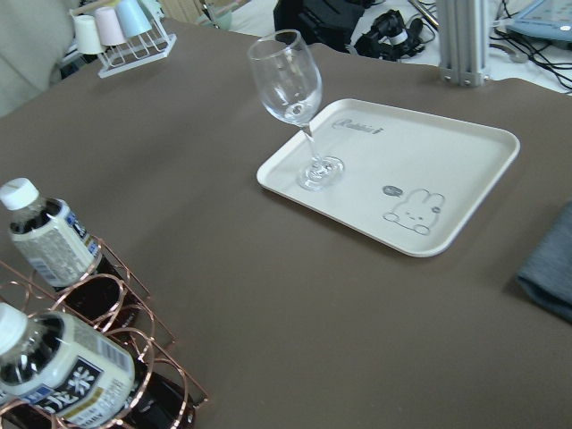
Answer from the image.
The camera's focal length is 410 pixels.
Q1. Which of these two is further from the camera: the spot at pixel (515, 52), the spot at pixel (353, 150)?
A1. spot at pixel (515, 52)

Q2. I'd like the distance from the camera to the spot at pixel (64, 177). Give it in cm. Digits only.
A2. 86.0

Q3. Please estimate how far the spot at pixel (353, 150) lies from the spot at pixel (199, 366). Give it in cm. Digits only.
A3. 36.0

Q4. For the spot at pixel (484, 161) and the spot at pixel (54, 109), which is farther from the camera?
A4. spot at pixel (54, 109)

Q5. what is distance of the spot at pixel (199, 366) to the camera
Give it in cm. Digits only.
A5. 44.3

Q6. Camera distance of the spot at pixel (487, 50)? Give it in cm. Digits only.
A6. 58.6

